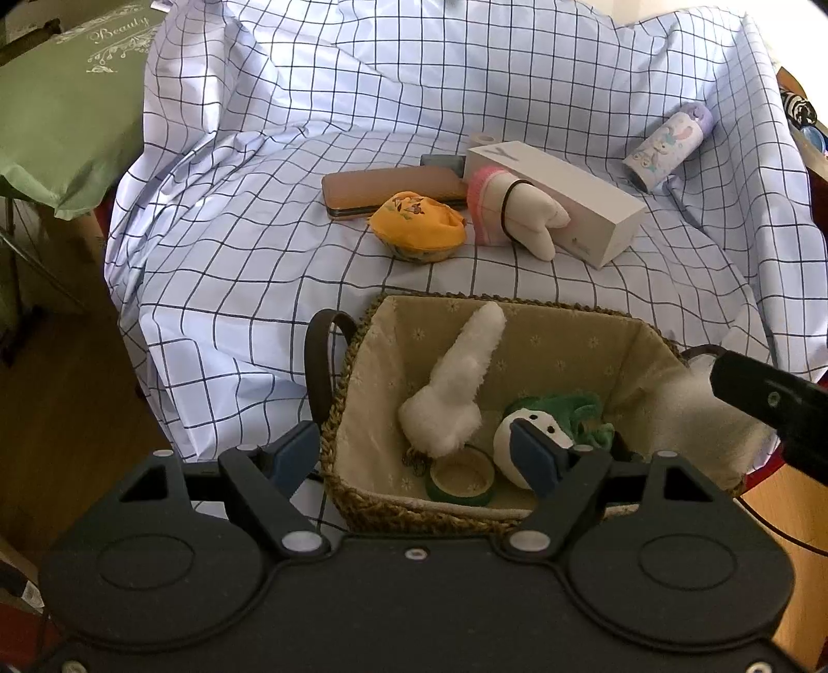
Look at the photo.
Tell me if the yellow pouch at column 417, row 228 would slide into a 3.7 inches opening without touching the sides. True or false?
true
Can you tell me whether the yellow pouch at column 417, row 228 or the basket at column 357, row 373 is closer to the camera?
basket
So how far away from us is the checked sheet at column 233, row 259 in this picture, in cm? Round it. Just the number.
32
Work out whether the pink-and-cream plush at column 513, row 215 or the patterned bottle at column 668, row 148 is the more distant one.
patterned bottle
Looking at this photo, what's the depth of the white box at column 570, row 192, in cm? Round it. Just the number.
32
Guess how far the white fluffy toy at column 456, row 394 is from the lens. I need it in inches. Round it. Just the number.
10
